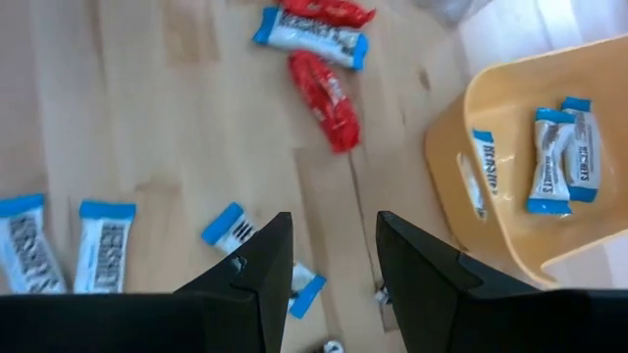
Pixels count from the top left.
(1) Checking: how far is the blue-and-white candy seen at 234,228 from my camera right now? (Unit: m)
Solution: 0.233 metres from the camera.
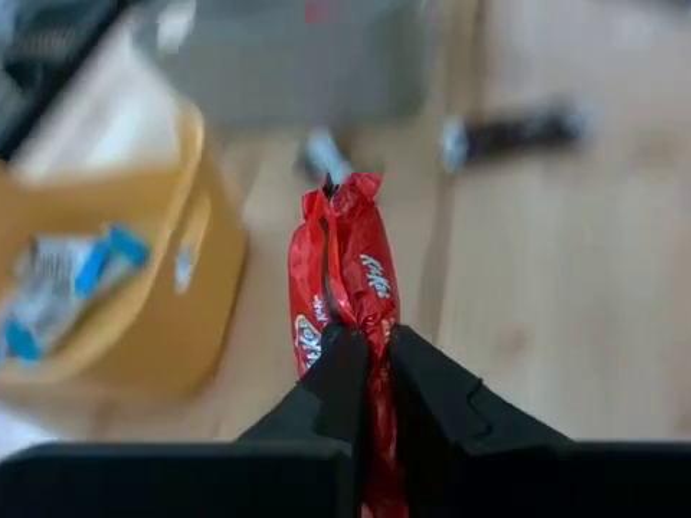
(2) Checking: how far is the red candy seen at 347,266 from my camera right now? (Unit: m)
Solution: 0.110 metres from the camera.
